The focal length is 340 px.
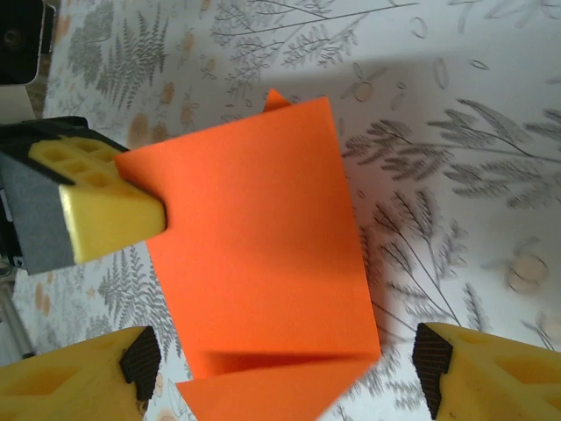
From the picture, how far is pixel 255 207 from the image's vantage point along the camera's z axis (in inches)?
5.34

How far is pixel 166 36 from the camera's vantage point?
0.294 m

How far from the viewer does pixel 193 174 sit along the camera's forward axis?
0.458 ft

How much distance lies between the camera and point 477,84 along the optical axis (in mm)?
129

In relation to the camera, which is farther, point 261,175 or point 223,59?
point 223,59

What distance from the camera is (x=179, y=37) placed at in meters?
0.279

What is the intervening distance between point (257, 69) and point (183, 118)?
82mm

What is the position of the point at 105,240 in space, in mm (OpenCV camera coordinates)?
(-74, 13, 142)

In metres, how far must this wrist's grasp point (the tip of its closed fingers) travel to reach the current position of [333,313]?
0.050

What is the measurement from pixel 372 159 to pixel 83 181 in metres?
0.123

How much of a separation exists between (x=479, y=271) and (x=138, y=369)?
115mm

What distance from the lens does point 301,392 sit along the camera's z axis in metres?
0.148

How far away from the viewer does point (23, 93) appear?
0.535ft

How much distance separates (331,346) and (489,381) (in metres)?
0.086

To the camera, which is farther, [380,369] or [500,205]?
[380,369]

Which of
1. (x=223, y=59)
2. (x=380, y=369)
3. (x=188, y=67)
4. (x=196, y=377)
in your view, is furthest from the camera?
(x=188, y=67)

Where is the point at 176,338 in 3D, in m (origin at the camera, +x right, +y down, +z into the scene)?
(-0.077, 0.093, 0.247)

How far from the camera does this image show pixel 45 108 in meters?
0.542

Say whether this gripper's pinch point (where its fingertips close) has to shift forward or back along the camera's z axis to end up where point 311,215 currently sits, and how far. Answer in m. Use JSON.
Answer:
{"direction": "forward", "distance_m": 0.037}

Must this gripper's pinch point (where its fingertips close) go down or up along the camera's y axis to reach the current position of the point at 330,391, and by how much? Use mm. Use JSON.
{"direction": "down", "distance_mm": 42}

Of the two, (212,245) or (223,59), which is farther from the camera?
(223,59)

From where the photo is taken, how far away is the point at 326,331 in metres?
0.141

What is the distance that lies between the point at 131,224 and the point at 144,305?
163 millimetres

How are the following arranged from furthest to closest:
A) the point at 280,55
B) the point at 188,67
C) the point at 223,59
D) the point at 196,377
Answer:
the point at 188,67 > the point at 223,59 > the point at 280,55 > the point at 196,377

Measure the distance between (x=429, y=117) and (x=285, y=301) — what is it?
0.096 m

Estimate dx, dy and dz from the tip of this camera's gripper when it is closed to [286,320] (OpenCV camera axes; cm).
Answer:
(0.0, 1.1, 5.2)

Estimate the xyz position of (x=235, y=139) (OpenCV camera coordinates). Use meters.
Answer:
(-0.018, -0.027, 0.130)
